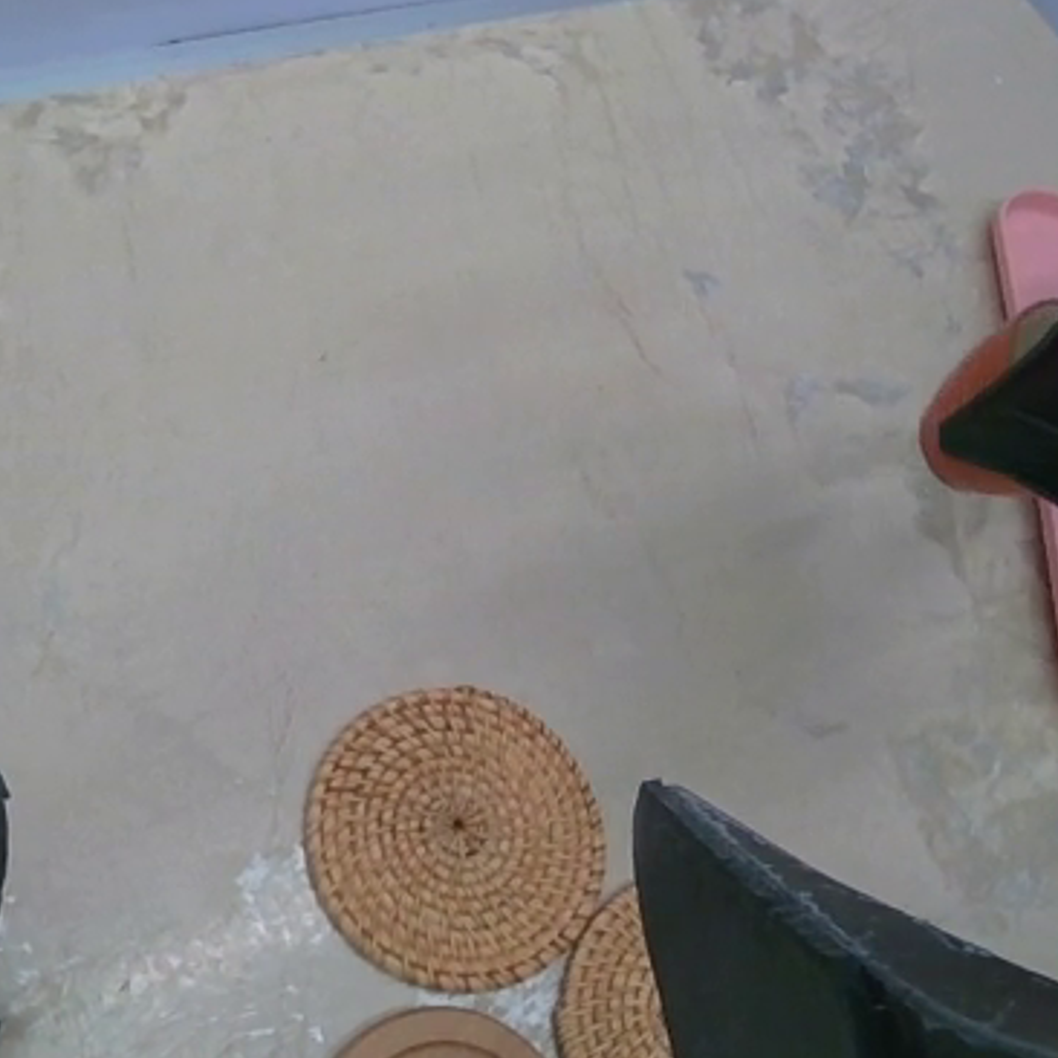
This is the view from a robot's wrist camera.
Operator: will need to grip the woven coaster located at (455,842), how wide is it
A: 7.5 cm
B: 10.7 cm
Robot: B
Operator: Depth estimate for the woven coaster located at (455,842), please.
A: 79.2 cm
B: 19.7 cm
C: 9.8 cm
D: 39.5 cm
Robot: D
